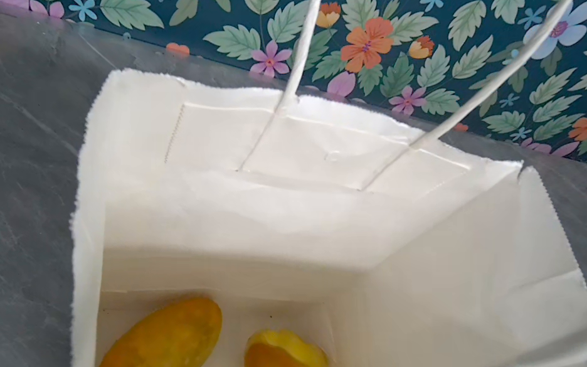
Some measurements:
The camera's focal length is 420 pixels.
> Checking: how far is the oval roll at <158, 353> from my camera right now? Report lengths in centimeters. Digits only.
30.8
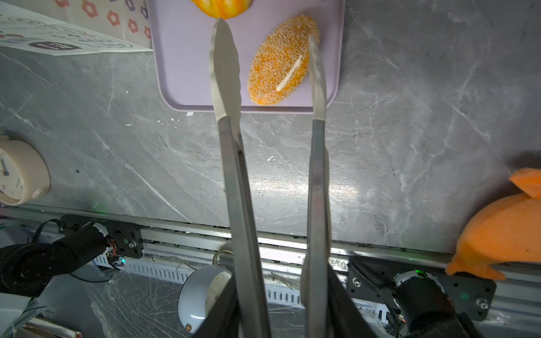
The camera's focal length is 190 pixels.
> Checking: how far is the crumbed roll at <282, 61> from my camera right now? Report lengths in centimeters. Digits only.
21.3
